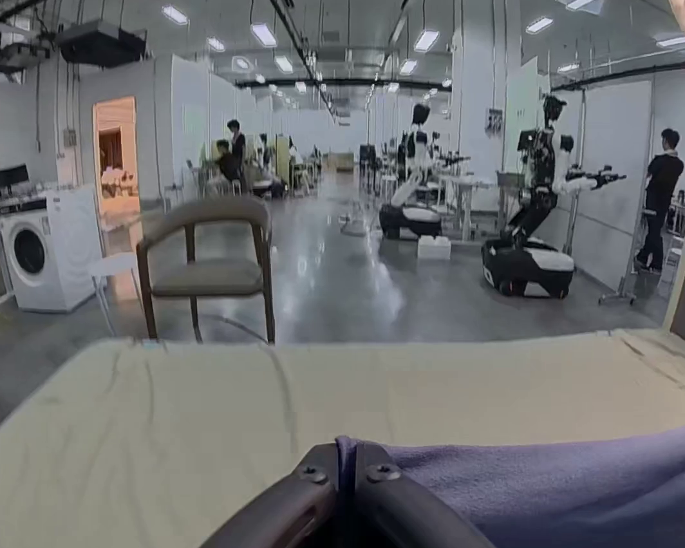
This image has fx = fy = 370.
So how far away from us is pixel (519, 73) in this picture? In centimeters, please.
Approximately 346.0 centimeters

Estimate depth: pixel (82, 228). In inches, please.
Approximately 89.8 inches

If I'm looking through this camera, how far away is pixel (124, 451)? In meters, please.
Approximately 0.561 meters

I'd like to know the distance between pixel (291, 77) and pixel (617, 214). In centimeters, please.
Approximately 662.2 centimeters

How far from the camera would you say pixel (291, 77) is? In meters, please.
Approximately 6.901 meters

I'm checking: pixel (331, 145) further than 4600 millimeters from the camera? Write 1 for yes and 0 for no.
1

